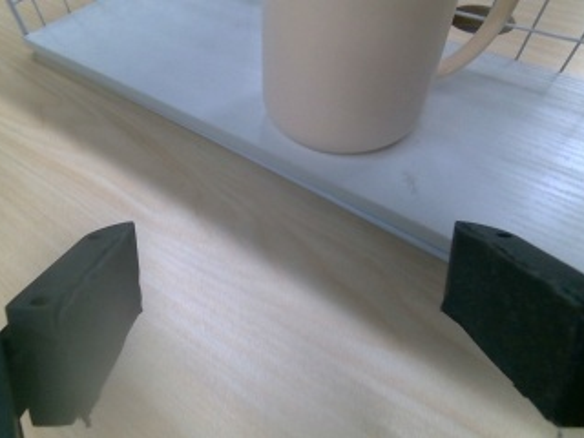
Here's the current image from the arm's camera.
What's the 3D distance the surface at 238,141 to the surface at 28,159? A rough figure will do.
~5 inches.
How much distance separates the camera from the surface at 28,159? A rough figure will do.
~9 inches.
For the surface at 238,141 and the surface at 479,418, how much farther from the camera is the first? A rough figure will do.
~3 inches.
Depth reading at the surface at 369,287? A rough figure will do.
~7 inches.
What is the depth separation between the surface at 440,28 and the surface at 417,132, the farther of the two? A rough figure will do.
~2 inches.
Tell me the distance between the camera and the surface at 145,84. A rough figure will do.
~9 inches.
